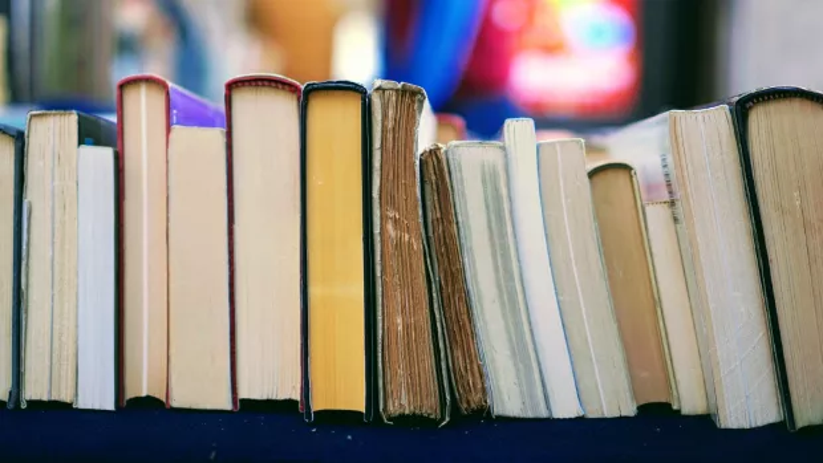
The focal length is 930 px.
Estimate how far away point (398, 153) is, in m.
0.592
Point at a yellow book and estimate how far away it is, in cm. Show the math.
Location: (336, 250)
Opposite edges: (333, 82), (336, 409)
Span in the image = sqrt((336 - 333)^2 + (409 - 82)^2) = 327 px
True span: about 20.7 cm
Distance from the camera = focal length * true span / span in the image = 930 * 20.7 / 327 = 58.9 cm
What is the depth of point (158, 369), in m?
0.613
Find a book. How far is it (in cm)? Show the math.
Location: (402, 263)
Opposite edges: (392, 82), (413, 414)
Span in the image = sqrt((413 - 392)^2 + (414 - 82)^2) = 333 px
True span: about 21.1 cm
Distance from the camera = focal length * true span / span in the image = 930 * 21.1 / 333 = 58.9 cm
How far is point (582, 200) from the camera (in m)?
0.610
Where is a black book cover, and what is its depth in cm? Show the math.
Location: (367, 246)
Opposite edges: (335, 81), (367, 421)
Span in the image = sqrt((367 - 335)^2 + (421 - 81)^2) = 342 px
True span: about 21.5 cm
Distance from the camera = focal length * true span / span in the image = 930 * 21.5 / 342 = 58.5 cm
